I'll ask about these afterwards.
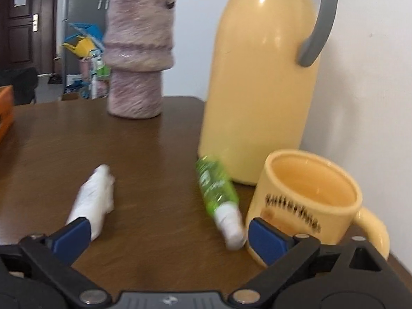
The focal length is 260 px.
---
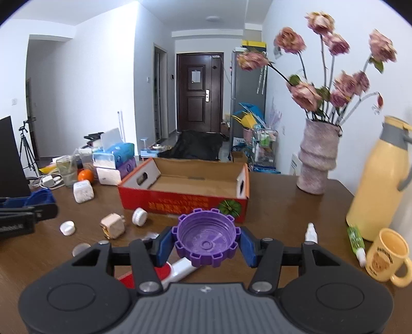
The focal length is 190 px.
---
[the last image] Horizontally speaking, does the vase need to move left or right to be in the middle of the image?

left

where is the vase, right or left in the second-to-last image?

left

